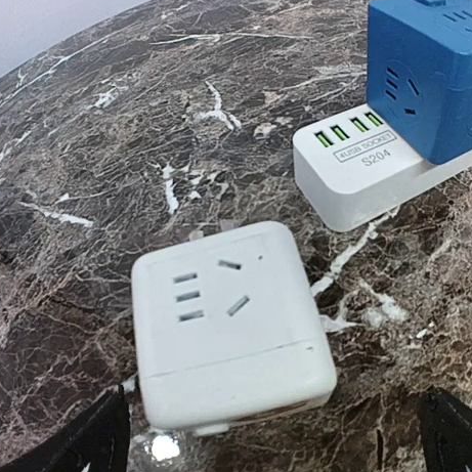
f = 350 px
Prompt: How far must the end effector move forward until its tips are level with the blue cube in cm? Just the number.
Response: 6.1

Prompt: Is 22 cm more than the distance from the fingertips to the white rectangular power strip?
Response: yes

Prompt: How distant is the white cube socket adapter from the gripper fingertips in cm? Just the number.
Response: 3.1

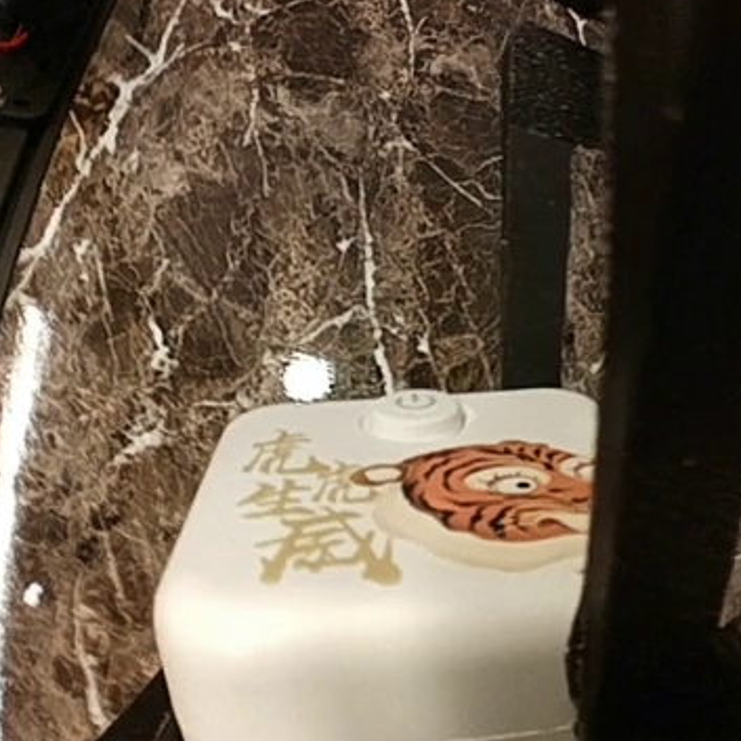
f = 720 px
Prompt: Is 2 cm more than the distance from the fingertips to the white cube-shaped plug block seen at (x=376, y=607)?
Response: no

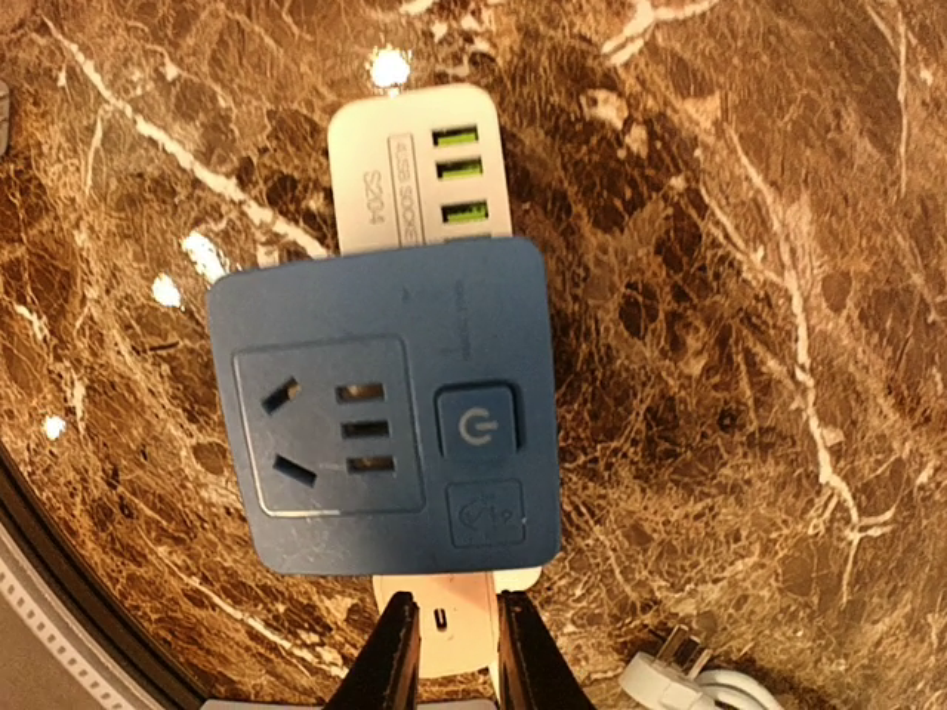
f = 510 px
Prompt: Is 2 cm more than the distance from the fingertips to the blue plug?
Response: no

